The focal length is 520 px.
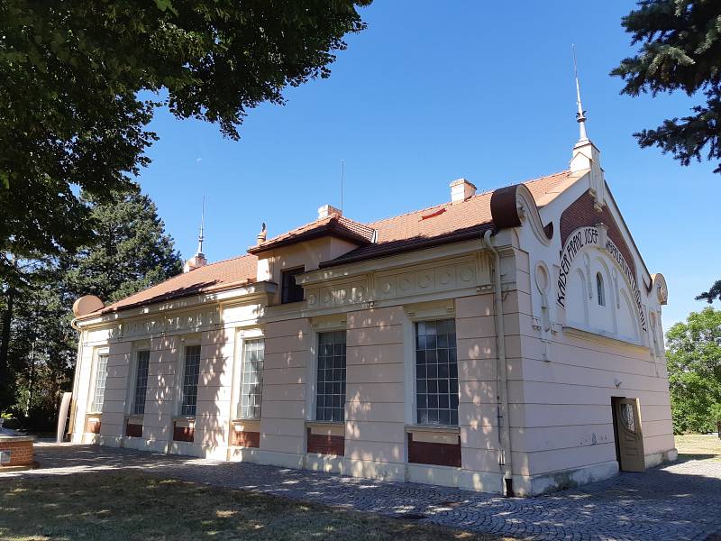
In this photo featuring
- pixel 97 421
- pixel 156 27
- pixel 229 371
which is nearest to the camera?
pixel 156 27

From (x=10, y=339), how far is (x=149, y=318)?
16747 mm

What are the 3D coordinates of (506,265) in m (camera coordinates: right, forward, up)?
(3.06, 10.92, 0.10)

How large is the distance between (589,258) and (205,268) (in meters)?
16.4

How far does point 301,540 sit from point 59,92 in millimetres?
7694

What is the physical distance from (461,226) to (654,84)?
17.0ft

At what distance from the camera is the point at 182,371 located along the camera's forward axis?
18.0m

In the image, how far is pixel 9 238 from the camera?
39.1ft

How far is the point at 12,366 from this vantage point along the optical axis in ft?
99.5

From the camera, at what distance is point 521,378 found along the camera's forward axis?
1027 cm

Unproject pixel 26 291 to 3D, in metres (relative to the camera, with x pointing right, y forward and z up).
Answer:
(-9.29, 14.47, -0.59)

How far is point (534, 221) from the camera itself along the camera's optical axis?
1167 centimetres

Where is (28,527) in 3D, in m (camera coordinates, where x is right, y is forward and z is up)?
(-4.62, 7.23, -3.58)

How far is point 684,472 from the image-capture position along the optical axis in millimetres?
14281

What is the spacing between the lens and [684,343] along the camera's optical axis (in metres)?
41.6

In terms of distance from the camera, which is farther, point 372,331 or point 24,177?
point 372,331

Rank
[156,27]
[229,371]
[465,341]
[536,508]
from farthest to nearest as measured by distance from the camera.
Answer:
[229,371]
[465,341]
[536,508]
[156,27]

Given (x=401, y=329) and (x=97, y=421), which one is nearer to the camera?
(x=401, y=329)

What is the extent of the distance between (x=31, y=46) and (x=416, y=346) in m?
9.23

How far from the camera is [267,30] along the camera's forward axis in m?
9.09

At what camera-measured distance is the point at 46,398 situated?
29.9m

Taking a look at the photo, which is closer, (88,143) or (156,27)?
(156,27)

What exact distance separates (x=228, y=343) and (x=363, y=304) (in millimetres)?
5667
